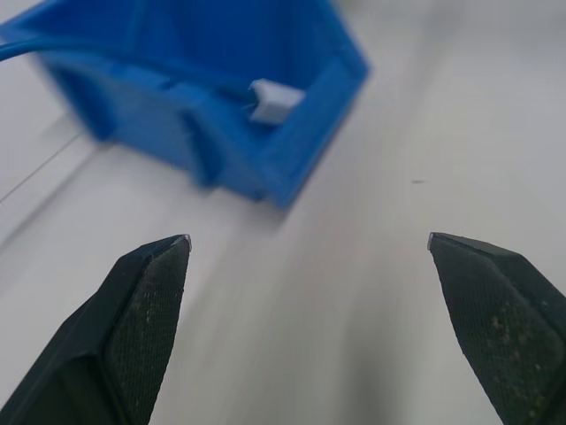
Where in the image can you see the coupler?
[275,99]

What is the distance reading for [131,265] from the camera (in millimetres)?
74

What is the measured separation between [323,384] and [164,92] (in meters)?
0.15

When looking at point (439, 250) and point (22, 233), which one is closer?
point (439, 250)

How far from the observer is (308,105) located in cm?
19.4

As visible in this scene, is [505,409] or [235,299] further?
[235,299]

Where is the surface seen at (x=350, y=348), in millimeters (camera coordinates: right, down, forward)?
(31, 62, 160)

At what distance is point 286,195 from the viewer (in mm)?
180

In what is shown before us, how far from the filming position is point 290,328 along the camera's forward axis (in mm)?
169

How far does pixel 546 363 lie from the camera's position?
0.06 meters

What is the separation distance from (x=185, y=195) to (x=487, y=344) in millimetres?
183

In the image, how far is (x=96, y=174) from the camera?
0.24 meters

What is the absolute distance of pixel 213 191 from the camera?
21.7 cm

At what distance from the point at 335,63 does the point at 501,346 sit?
18.2 centimetres

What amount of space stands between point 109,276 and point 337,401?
0.391 ft

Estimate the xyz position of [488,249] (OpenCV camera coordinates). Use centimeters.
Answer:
(4.7, 0.8, 8.0)

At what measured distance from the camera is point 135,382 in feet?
0.21

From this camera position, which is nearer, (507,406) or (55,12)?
(507,406)
